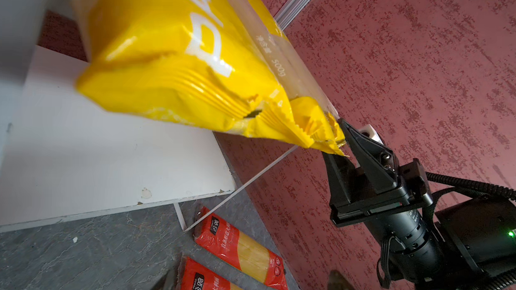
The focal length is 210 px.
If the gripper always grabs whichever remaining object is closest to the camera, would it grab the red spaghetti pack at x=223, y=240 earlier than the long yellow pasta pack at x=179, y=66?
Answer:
no
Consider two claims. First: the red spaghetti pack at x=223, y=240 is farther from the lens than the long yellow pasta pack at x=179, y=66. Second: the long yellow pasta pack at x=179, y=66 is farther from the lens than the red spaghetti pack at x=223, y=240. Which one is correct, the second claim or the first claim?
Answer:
the first claim
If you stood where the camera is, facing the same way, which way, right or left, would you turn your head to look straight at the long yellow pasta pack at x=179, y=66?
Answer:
left
